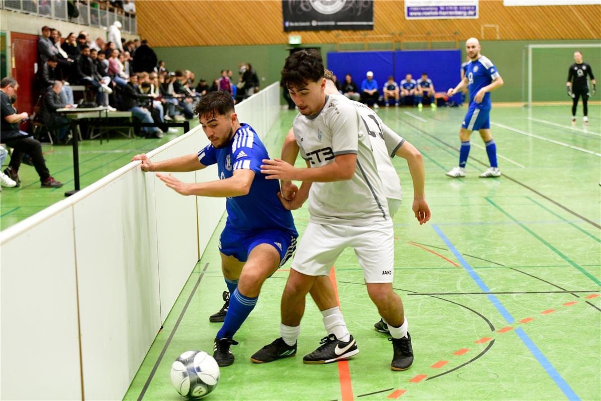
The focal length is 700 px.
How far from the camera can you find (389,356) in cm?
470

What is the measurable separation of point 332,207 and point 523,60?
32317 millimetres

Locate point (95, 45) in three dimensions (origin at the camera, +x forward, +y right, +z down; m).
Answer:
(21.33, -6.21, -4.68)

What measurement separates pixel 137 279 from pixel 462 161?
28.4 feet

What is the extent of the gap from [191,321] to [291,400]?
1.64 meters

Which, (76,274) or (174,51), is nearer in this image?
(76,274)

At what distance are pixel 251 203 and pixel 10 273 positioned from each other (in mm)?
2289

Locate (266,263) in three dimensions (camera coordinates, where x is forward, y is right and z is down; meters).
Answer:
(4.40, -0.21, 0.40)

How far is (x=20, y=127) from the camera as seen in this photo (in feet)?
57.3

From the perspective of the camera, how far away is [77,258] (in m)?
3.18

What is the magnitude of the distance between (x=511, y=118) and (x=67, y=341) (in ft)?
78.3

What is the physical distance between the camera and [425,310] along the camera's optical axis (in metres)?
5.65

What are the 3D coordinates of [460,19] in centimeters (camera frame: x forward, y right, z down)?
(3362, 764, -862)

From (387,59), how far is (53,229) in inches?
1232

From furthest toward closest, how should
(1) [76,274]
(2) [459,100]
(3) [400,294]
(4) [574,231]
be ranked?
(2) [459,100], (4) [574,231], (3) [400,294], (1) [76,274]

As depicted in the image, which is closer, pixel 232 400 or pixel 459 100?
pixel 232 400

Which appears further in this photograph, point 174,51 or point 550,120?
point 174,51

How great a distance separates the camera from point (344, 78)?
3303 centimetres

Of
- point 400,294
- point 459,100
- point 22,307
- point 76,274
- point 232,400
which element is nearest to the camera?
point 22,307

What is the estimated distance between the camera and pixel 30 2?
19266 mm

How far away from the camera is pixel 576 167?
13133 mm

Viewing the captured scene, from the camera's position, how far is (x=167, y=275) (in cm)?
545

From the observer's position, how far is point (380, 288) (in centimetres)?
425
